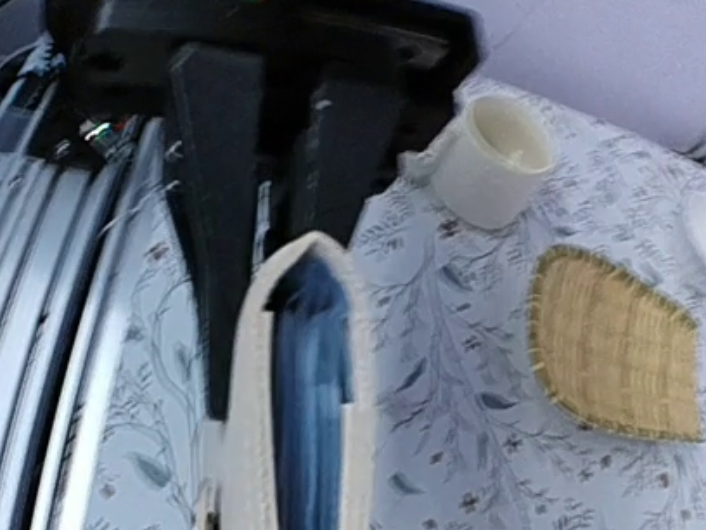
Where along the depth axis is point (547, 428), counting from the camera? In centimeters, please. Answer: About 45.3 centimeters
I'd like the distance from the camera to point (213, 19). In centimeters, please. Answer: About 11.8 centimeters
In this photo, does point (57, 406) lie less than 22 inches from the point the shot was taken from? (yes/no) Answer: Yes
